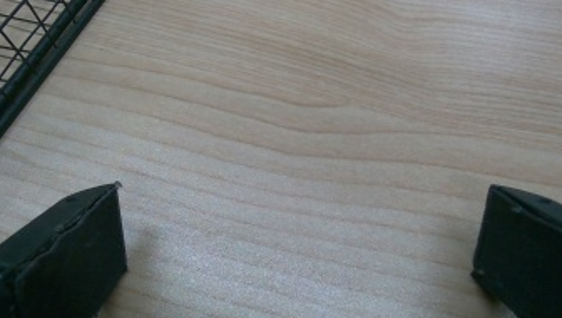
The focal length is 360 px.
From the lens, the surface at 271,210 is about 10.2 centimeters away.
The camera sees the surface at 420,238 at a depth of 9.9 centimeters.
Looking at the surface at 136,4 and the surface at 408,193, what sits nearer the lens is the surface at 408,193.
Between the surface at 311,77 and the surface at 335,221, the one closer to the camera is the surface at 335,221.
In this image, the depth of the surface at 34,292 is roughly 5.3 centimeters.
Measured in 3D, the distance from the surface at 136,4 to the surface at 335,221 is 11.3 centimeters.
